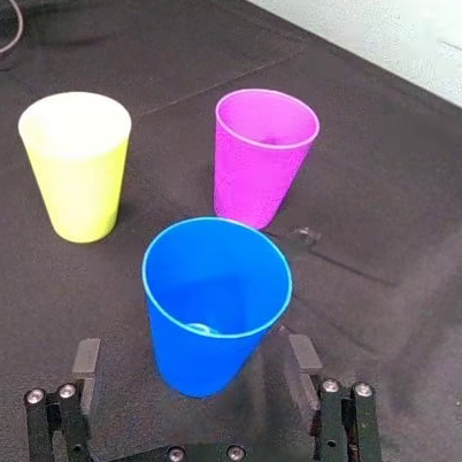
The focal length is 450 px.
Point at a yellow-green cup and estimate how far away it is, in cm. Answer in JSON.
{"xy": [77, 167], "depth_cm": 24.3}
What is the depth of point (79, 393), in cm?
15.3
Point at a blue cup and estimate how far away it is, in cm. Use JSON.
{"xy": [213, 303], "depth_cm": 25.4}
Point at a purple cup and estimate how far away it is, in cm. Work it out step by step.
Location: (263, 155)
Opposite edges: (214, 142), (298, 170)
Span in the image = sqrt((298 - 214)**2 + (170 - 142)**2) = 89 px
True span ~ 5.5 cm
Depth = focal length * true span / span in the image = 450 * 5.5 / 89 = 27.8 cm
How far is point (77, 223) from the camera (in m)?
0.29
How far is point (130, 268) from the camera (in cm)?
29.3
